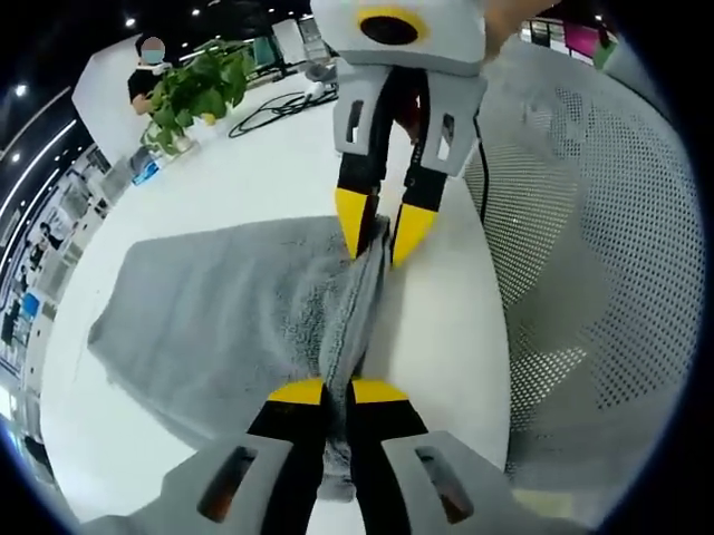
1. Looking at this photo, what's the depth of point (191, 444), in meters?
0.097 meters
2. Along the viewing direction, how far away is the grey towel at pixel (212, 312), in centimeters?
15.3 centimeters
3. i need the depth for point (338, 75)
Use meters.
0.108 meters
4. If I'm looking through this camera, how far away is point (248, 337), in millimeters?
137 millimeters
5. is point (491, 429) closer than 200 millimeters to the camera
yep
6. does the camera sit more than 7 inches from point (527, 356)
nope
